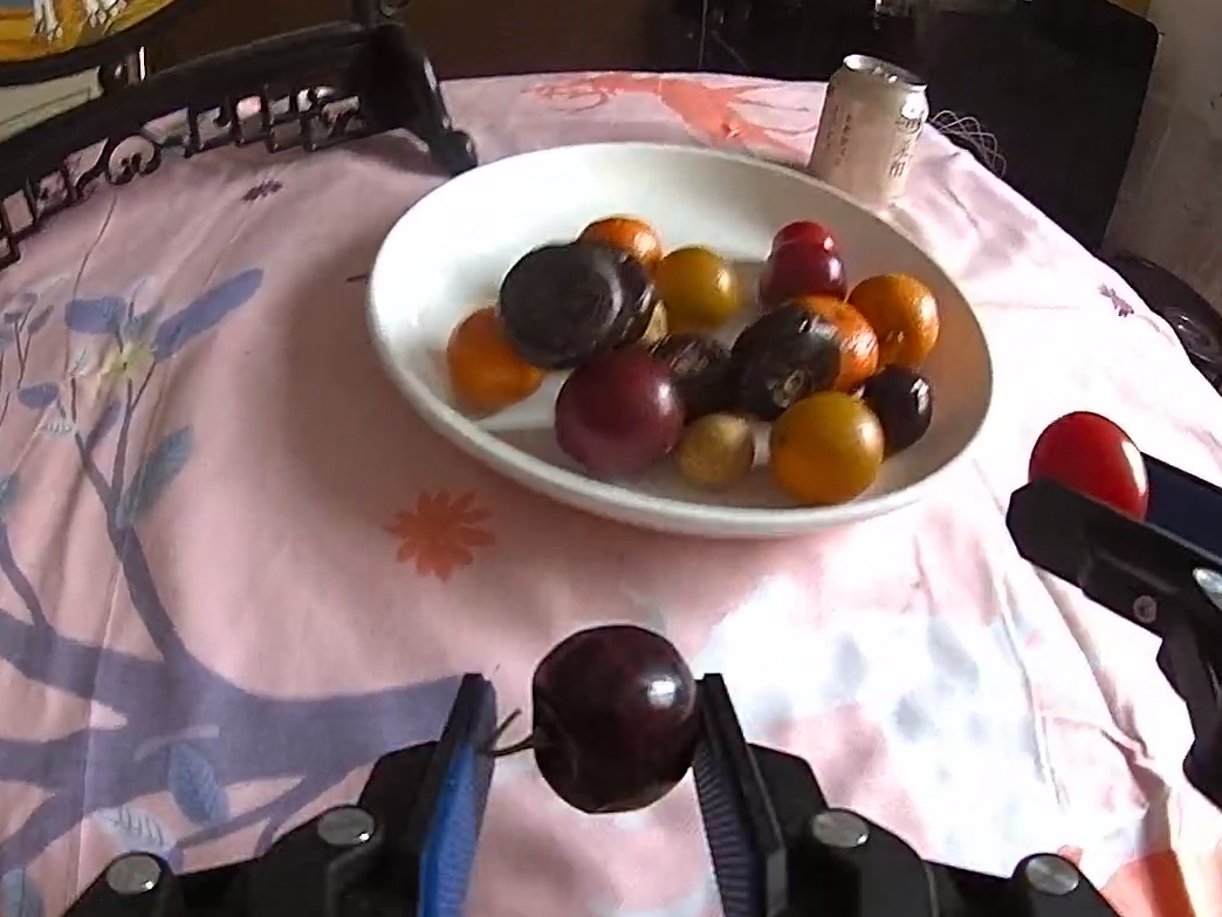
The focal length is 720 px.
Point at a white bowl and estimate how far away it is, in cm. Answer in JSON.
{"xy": [446, 234], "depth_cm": 30.0}
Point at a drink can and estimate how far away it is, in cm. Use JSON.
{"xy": [876, 127], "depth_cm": 36.3}
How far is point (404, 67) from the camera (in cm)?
37.1
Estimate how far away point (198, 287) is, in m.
0.303
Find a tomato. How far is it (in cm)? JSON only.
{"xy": [1089, 460], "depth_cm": 12.4}
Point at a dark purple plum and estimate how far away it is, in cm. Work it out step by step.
Pixel: (613, 736)
Edges: (531, 727), (696, 710)
Size in pixels = √((696 - 531)² + (727 - 710)²) = 166 px
Actual size ≈ 2.5 cm
Depth = focal length × actual size / size in pixels = 720 × 2.5 / 166 = 10.8 cm
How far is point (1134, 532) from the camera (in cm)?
10.6
